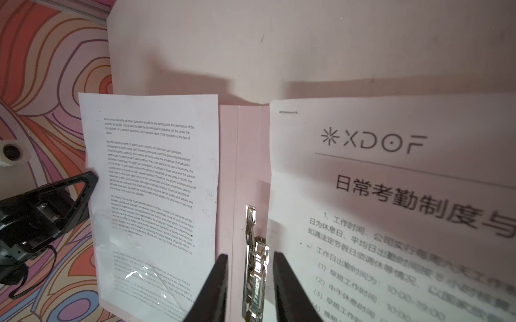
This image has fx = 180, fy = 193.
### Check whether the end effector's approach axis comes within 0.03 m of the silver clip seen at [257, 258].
no

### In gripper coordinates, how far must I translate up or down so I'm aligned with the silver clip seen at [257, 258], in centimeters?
5.7 cm down

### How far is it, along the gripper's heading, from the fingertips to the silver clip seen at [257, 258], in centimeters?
4.4 cm

